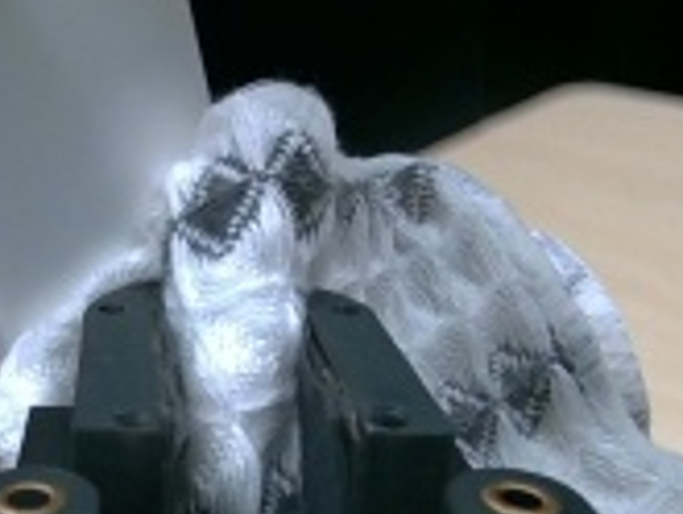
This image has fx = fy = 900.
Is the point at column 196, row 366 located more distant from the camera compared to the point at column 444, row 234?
no
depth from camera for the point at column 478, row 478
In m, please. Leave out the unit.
0.077
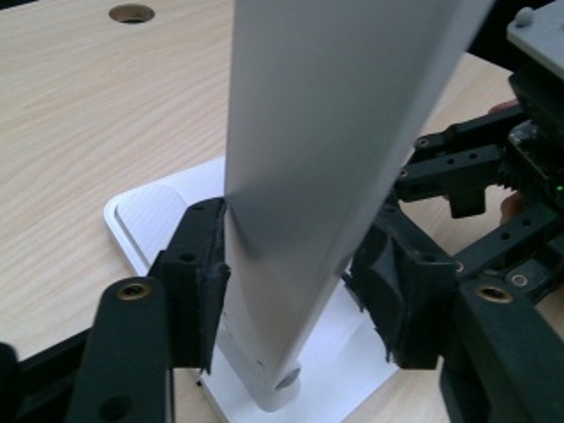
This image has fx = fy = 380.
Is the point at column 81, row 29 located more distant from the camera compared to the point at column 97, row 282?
yes
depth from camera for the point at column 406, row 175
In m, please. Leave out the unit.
0.208
